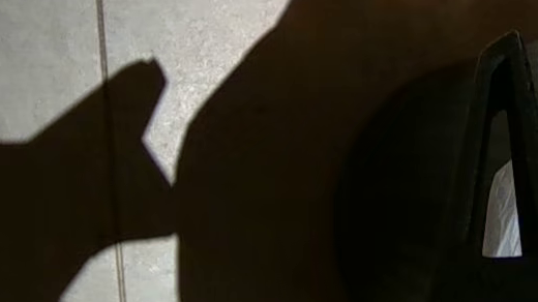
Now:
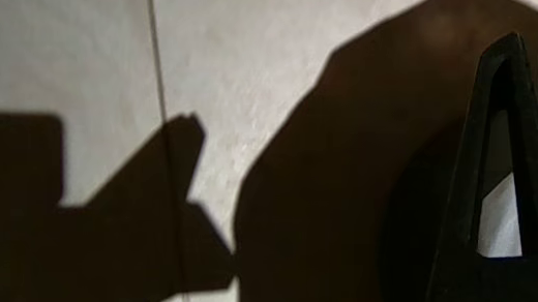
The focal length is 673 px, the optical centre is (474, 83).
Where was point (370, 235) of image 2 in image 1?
[325, 190]
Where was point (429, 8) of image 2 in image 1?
out of view
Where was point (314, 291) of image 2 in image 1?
[261, 246]
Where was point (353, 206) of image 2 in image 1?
[308, 158]
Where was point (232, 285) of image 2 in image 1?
[171, 238]
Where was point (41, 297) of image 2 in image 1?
out of view
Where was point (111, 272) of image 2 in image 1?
[33, 215]
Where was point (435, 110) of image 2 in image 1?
[402, 62]
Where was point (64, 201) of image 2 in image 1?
out of view
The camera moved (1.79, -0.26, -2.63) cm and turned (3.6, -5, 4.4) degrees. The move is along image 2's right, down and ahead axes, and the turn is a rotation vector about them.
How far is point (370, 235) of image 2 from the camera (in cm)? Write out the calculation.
Same point in image 1: (325, 190)
Lens distortion: small
With the camera's turn undone = (325, 190) rotated by (-3.6, 5, -4.4) degrees = (394, 241)
Disparity in x = 394 - 370 = 24 px
Pixels from centre = 394 - 474 = -80 px
Depth = (focal length * move right - pixels from centre * move ahead) / disparity = (673 * 1.79 - (-80) * (-2.63)) / 24 = (1204.67 - 210.4) / 24 = 994.27 / 24 = 41.4 cm
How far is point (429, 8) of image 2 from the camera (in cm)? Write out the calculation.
Same point in image 1: out of view, so can't triangulate
Depth ≈ 45.7 cm
